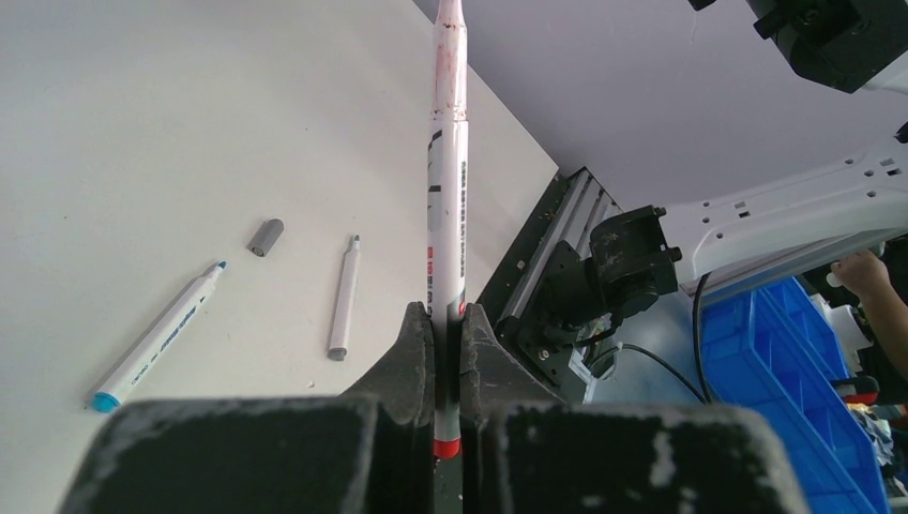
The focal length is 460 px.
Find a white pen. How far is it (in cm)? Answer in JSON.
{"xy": [118, 386], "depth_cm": 24.7}
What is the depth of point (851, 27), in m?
0.211
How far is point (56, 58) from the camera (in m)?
0.310
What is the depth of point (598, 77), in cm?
66.1
